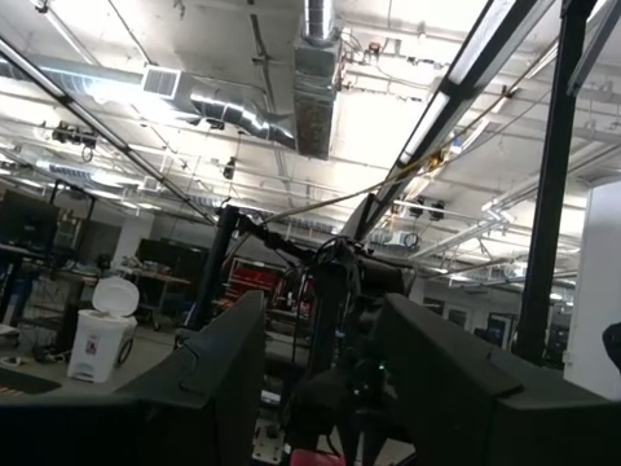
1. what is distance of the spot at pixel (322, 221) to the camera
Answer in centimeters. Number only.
511.8
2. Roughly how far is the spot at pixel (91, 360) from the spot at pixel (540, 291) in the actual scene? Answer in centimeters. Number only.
317.3
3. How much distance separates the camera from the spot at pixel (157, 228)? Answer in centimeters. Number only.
523.3
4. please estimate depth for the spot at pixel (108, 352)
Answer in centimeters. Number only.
305.8
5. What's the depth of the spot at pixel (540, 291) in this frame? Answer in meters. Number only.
0.735
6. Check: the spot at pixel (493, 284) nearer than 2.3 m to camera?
No
